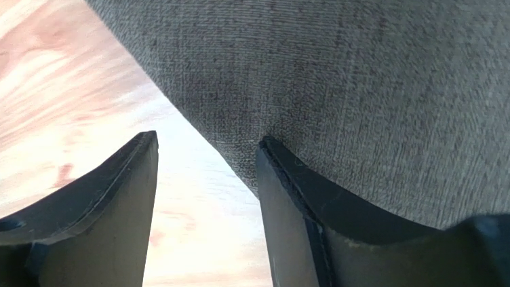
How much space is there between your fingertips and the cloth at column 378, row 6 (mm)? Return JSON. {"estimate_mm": 70}
